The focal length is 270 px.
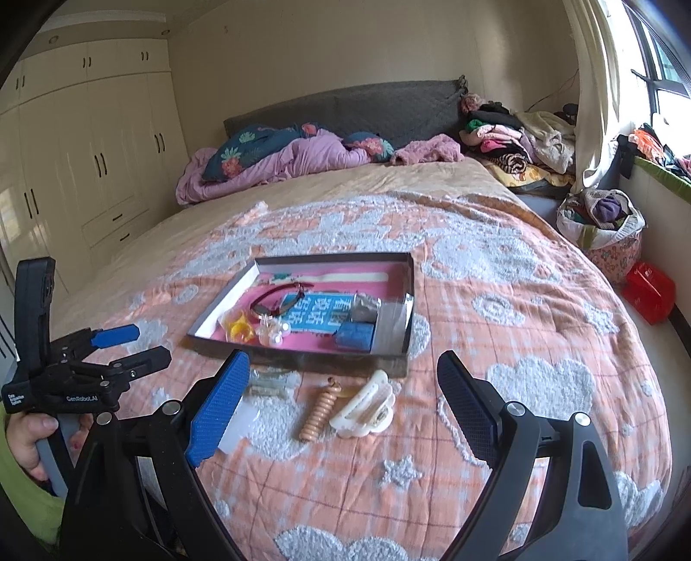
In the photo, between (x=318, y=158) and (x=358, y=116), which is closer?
(x=318, y=158)

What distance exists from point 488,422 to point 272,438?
238 mm

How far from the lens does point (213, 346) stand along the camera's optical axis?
0.318 meters

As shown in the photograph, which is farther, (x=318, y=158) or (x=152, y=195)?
(x=152, y=195)

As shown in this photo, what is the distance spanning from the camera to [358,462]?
0.202m

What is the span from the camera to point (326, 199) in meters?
0.932

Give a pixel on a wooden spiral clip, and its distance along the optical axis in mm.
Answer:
(319,409), 245 mm

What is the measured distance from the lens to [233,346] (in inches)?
11.94

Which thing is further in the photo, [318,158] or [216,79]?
[216,79]

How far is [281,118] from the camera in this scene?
191.2 centimetres

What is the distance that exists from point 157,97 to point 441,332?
10.783ft

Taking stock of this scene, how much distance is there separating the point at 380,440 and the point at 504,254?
40.5 centimetres

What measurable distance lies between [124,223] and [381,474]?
8.709 feet

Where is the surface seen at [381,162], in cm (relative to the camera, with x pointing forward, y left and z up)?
(150.4, -23.3, 74.7)

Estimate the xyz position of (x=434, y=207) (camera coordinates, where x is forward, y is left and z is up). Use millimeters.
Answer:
(710, -261, 218)

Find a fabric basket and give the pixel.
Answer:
(605,228)

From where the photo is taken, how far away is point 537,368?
23.0 centimetres

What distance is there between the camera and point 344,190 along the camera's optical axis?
102.6cm

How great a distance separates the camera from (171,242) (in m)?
0.914
